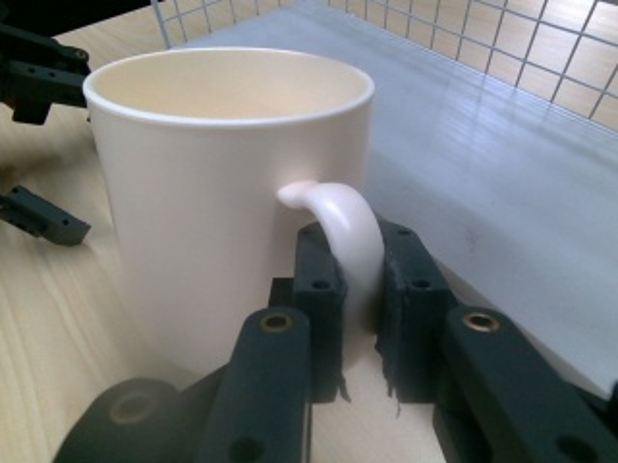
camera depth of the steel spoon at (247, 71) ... no steel spoon in this image
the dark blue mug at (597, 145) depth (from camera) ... dark blue mug not found
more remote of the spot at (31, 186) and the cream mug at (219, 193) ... the spot at (31, 186)
